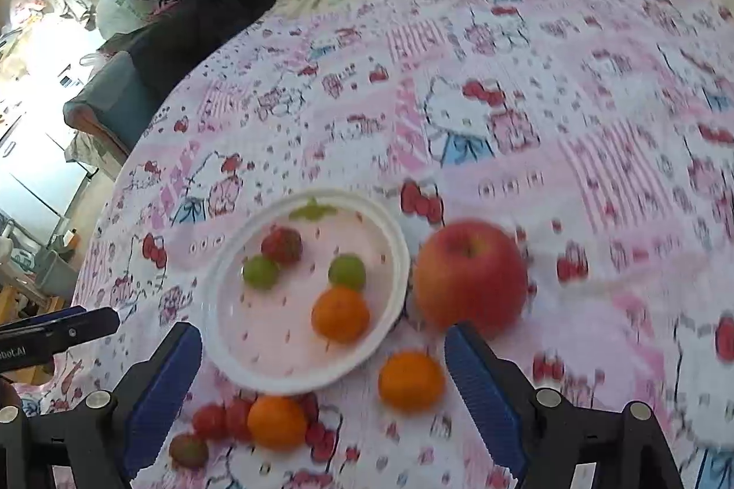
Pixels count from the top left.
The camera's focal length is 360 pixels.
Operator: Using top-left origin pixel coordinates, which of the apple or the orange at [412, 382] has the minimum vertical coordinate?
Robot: The apple.
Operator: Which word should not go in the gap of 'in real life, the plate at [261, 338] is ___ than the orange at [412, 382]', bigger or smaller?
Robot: Smaller.
